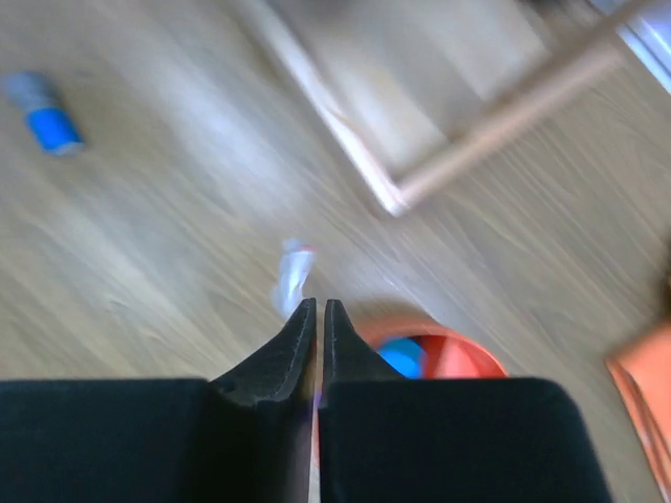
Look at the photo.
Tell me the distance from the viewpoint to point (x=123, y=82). 36.2 cm, roughly.
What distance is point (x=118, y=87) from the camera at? The camera is 36.2 cm from point (x=118, y=87).
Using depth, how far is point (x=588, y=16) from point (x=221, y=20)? Around 31.5 cm.
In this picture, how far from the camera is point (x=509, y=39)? Looks like 37.8 cm.
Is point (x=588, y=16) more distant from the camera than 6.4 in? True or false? True
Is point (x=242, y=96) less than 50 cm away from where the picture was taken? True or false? True
